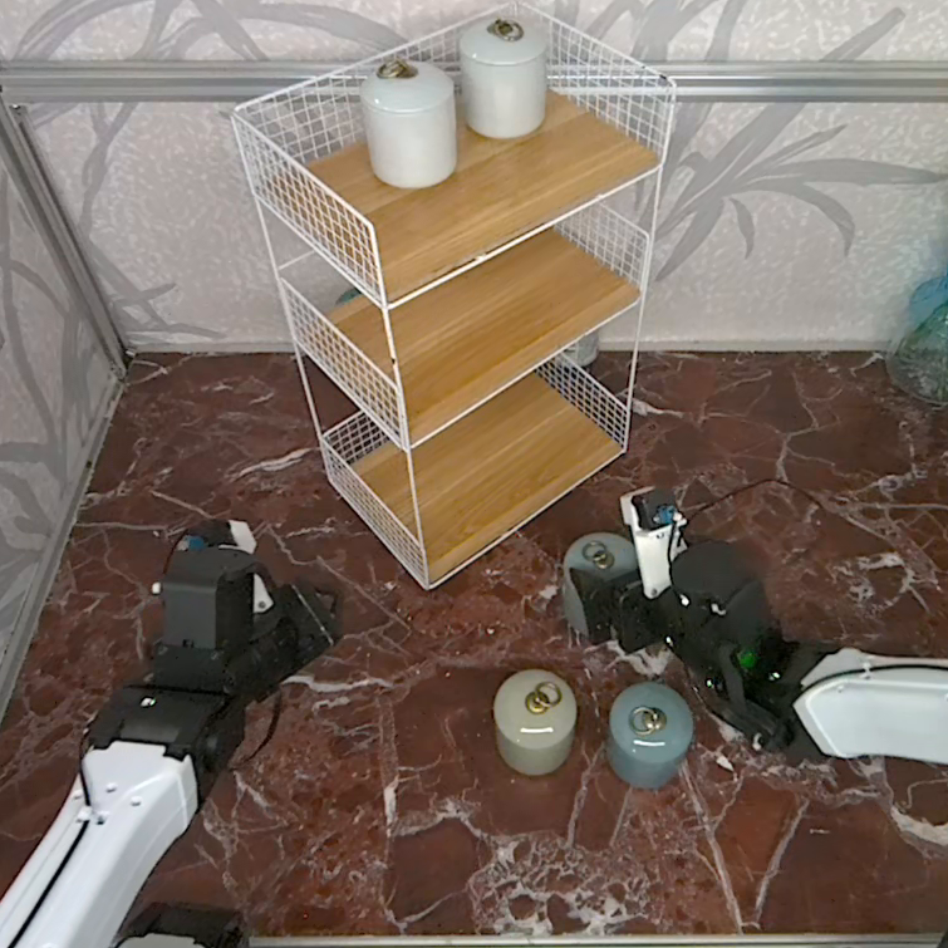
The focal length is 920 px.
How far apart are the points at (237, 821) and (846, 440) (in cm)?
81.1
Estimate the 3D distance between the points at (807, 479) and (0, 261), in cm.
95.2
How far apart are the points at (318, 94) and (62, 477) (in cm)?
64.5
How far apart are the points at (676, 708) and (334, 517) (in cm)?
44.7
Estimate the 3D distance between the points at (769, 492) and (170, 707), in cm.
72.5
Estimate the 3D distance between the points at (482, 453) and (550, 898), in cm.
49.0
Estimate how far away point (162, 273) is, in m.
1.17
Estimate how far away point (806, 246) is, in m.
1.17
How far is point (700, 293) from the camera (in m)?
1.22
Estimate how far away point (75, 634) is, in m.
0.97
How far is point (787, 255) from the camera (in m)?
1.17
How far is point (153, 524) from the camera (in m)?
1.06
